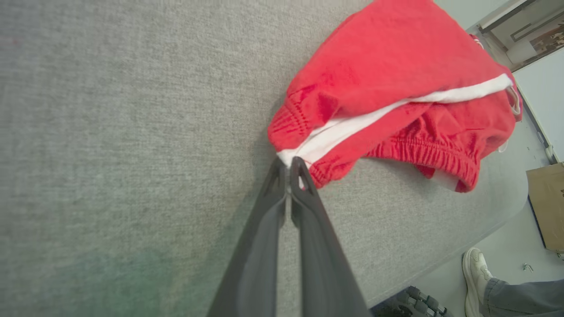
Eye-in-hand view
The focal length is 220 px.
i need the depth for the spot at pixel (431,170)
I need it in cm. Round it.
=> 18
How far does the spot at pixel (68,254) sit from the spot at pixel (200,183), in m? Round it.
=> 0.05
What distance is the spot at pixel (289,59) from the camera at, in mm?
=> 141
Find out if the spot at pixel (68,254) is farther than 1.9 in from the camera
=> yep
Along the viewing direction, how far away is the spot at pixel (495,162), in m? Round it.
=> 0.31
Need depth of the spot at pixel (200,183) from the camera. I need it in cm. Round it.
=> 10
